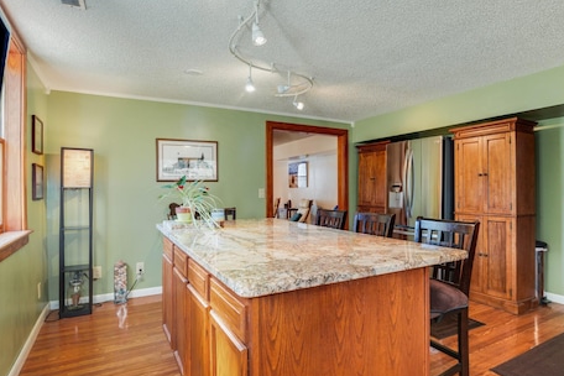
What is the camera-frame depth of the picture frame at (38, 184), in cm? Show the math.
Opposite edges: (37, 163), (37, 200)
Real span across the view ~ 34.3 cm
Span in the image = 200 - 163 = 37 px
Focal length ~ 350 px
Depth = focal length * real span / span in the image = 350 * 34.3 / 37 = 324.5 cm
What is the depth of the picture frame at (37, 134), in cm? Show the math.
Opposite edges: (36, 115), (36, 154)
Real span across the view ~ 35.4 cm
Span in the image = 154 - 115 = 39 px
Depth = focal length * real span / span in the image = 350 * 35.4 / 39 = 317.7 cm
